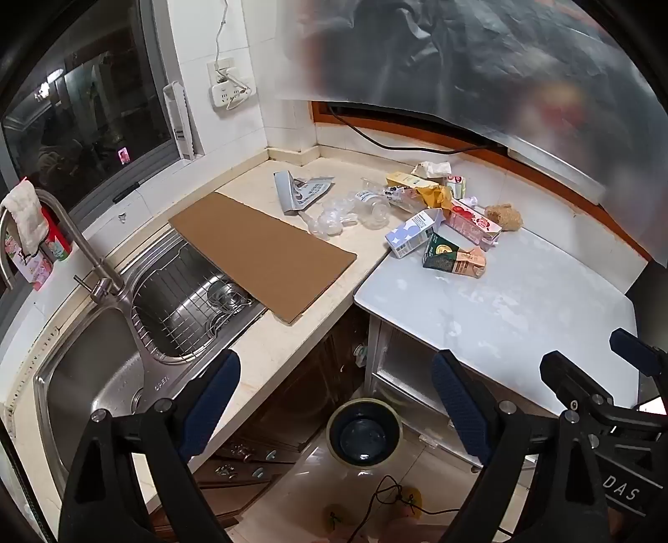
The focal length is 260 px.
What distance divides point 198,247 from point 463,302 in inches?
20.11

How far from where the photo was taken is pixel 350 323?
1.677 ft

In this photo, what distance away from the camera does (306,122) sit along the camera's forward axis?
640mm

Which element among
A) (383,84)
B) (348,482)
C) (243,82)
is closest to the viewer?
(383,84)

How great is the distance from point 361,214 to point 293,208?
14.3 centimetres

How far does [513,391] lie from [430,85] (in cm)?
54.0

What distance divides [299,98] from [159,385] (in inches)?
25.50

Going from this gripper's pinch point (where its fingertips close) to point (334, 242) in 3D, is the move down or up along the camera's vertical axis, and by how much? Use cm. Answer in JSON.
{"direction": "up", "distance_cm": 10.9}

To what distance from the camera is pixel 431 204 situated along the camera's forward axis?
42.9cm

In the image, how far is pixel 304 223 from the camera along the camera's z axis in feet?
1.671

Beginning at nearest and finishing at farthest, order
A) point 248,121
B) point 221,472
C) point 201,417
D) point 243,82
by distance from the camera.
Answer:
1. point 201,417
2. point 221,472
3. point 243,82
4. point 248,121

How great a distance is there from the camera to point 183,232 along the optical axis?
0.532m

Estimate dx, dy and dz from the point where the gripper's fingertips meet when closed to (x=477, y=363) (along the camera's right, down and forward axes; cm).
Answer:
(19.7, 7.5, 16.9)

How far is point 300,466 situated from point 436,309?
840 mm

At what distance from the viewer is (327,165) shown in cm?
69.1

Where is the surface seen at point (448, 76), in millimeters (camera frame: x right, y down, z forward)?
(215, -386, 328)

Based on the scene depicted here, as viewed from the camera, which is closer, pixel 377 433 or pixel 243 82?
pixel 243 82

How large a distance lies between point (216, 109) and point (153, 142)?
0.218m

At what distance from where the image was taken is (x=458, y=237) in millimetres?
458

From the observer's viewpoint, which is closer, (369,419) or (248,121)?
(248,121)

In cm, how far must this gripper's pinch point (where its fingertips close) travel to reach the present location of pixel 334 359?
44.0

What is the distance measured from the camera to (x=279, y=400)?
1.359 feet

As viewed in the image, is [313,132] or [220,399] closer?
[220,399]

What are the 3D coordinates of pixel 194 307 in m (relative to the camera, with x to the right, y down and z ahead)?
(-0.335, 0.058, 0.558)

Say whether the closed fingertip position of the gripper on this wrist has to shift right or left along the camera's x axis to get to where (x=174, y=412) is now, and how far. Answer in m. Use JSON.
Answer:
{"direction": "left", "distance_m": 0.049}

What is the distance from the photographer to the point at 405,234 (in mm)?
403

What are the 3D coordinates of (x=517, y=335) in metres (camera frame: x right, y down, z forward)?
(0.280, 0.080, 0.315)
